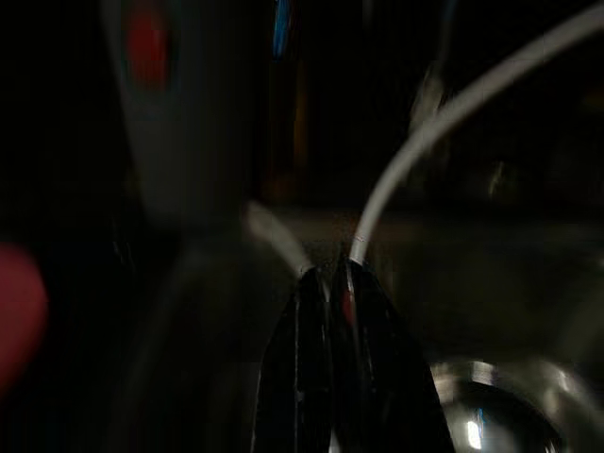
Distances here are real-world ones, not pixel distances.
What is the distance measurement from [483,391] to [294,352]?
0.396 metres

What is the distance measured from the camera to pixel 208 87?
301 mm

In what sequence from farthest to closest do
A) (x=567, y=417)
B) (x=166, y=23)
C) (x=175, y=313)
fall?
(x=567, y=417), (x=175, y=313), (x=166, y=23)

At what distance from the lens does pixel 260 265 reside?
37.7 centimetres

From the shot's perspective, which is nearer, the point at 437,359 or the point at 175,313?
the point at 175,313

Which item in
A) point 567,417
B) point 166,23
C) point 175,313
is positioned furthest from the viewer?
point 567,417

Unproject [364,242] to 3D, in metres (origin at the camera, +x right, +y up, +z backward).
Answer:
(0.044, -0.021, -0.277)

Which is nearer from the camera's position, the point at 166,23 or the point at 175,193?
the point at 166,23

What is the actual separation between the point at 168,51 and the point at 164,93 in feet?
0.104

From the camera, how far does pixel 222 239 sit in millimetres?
374

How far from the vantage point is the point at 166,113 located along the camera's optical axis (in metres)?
0.304

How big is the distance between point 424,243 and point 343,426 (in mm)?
332

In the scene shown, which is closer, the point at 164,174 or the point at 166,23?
the point at 166,23

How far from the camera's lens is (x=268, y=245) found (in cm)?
38.4

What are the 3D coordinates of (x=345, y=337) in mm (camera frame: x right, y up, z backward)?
(9, -26, -79)

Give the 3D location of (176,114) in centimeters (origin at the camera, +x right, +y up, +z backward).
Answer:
(-10.3, 7.9, -30.6)

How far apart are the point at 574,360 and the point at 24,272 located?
509 mm

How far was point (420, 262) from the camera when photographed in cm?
38.4

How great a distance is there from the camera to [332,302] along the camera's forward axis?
0.302 ft

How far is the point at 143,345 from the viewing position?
0.274 m

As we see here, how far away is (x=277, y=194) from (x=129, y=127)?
156mm

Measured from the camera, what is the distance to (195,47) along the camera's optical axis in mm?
284

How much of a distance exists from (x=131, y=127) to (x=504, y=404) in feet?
1.433
